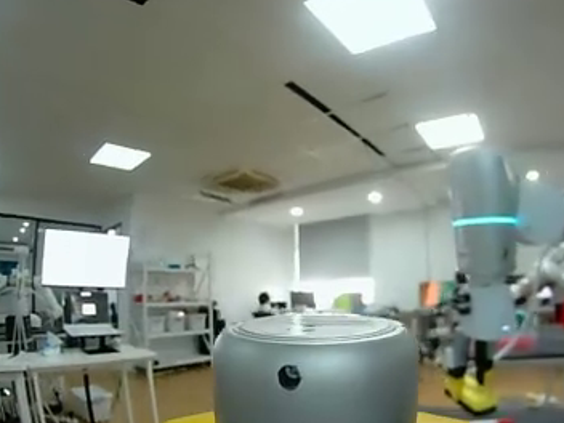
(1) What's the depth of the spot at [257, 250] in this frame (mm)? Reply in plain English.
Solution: The distance between the lens and the spot at [257, 250] is 5981 mm.
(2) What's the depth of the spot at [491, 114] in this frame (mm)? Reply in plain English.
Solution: The distance between the lens and the spot at [491, 114] is 2666 mm.
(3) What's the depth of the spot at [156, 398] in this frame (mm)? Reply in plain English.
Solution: The distance between the lens and the spot at [156, 398] is 2963 mm.
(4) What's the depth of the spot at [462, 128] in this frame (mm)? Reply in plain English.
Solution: The distance between the lens and the spot at [462, 128] is 2926 mm.
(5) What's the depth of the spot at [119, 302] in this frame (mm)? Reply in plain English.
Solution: The distance between the lens and the spot at [119, 302] is 4597 mm.
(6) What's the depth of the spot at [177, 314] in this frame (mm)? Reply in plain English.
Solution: The distance between the lens and the spot at [177, 314] is 4506 mm.
